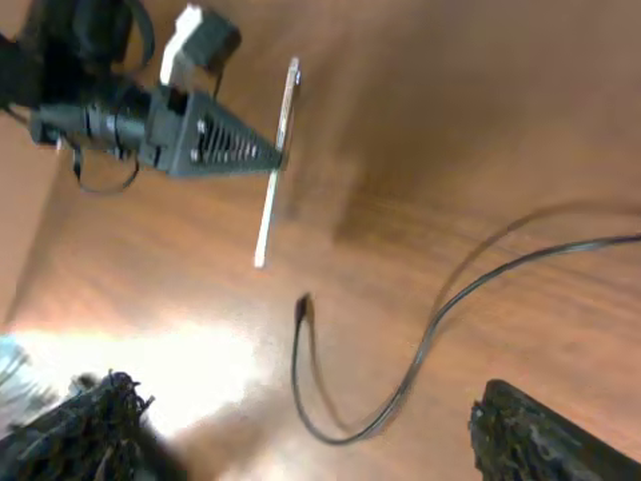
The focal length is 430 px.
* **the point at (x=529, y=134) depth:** 34.4 centimetres
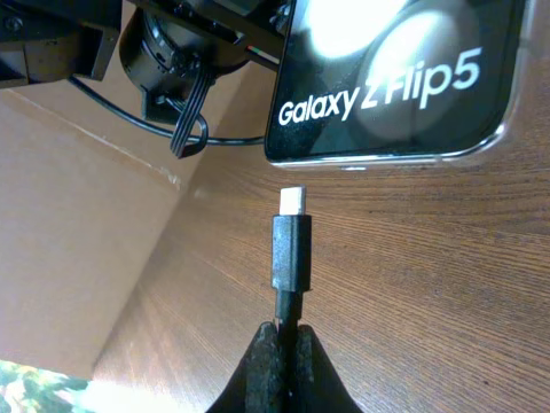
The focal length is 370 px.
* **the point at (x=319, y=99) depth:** 10.0 centimetres
